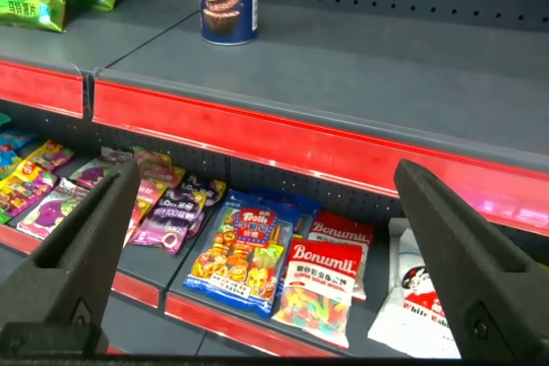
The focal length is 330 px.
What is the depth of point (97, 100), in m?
0.306
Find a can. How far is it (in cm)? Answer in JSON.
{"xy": [228, 15], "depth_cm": 34.3}
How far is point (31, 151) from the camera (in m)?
0.909
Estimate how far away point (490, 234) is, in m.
0.084
